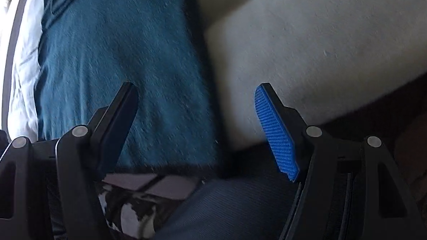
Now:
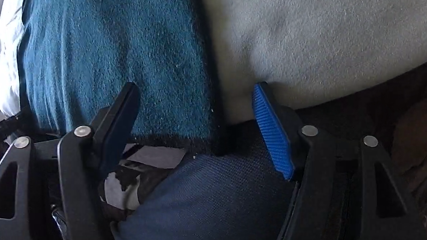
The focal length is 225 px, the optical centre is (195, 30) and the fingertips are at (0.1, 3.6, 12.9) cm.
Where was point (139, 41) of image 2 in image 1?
[154, 85]
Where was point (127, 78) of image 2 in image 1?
[145, 116]
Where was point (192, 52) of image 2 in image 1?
[199, 94]
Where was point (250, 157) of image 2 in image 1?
[251, 178]
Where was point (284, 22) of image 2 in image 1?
[274, 65]
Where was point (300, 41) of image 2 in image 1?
[287, 80]
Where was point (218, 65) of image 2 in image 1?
[221, 104]
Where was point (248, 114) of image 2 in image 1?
[250, 141]
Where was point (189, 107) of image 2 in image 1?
[198, 140]
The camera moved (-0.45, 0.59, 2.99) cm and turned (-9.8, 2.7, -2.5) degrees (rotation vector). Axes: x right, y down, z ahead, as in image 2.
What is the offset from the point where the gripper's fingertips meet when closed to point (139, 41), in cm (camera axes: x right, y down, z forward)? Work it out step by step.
Match in image 1: (154, 85)
Lens distortion: small
Without the rotation = (154, 85) rotated by (9.8, -2.7, 2.5) degrees = (143, 44)
Shift in x = 143 - 139 = 4 px, too small to triangulate
Depth by eye ~ 19.3 cm
Right of the camera = (x - centre x) * depth / focal length = (139 - 195) * 19.3 / 225 = -4.8 cm
Down from the camera = (y - centre y) * depth / focal length = (41 - 30) * 19.3 / 225 = 0.9 cm
Offset = (right, down, depth) - fingertips = (-4.8, 0.9, 19.3) - (0.1, 3.6, 12.9) = (-4.9, -2.7, 6.4) cm
Would the fingertips close on that exact spot? no
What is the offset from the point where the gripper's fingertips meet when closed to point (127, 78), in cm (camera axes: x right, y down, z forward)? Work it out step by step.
Match in image 1: (145, 116)
Lens distortion: small
Without the rotation = (145, 116) rotated by (9.8, -2.7, 2.5) degrees = (134, 73)
Shift in x = 134 - 127 = 7 px, too small to triangulate
Depth by eye ~ 19.2 cm
Right of the camera ~ -6.1 cm
Down from the camera ~ 4.2 cm
Offset = (right, down, depth) - fingertips = (-6.1, 4.2, 19.2) - (0.1, 3.6, 12.9) = (-6.2, 0.6, 6.3) cm
Would the fingertips close on that exact spot? no
